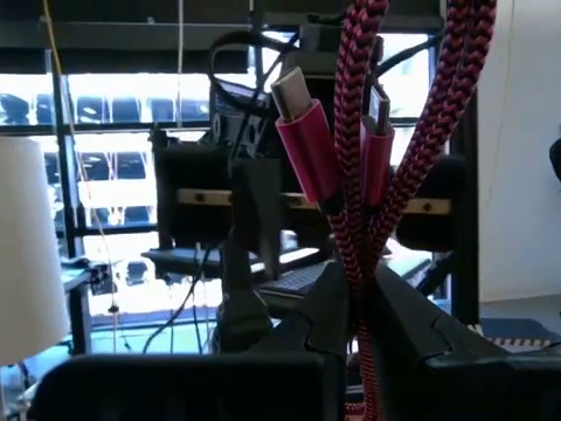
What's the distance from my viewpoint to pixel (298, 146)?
Maybe 8 cm.
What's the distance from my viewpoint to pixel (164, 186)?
Maybe 25 cm.
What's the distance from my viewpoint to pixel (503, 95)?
Maybe 299 cm.
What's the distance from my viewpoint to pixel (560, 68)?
Maybe 292 cm.
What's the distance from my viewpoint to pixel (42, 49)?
Maybe 306 cm.
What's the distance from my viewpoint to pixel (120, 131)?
Maybe 330 cm.
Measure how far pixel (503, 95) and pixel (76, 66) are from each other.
It's about 349 cm.
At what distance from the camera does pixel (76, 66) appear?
The camera is 317 cm from pixel (76, 66).
